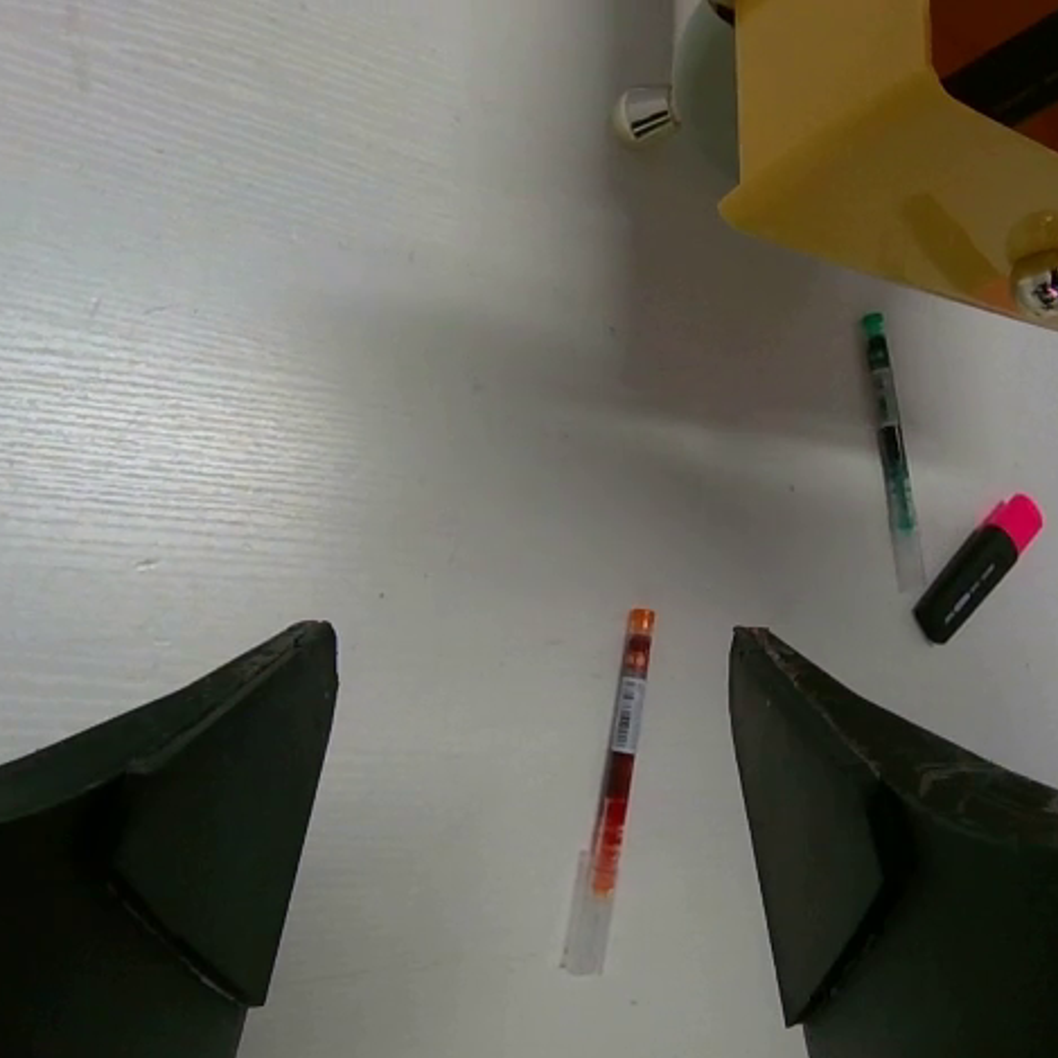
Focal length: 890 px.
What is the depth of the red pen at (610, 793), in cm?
34.5
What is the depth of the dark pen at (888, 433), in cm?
45.6
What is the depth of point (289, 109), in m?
0.315
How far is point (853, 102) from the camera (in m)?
0.234
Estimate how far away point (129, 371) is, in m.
0.281
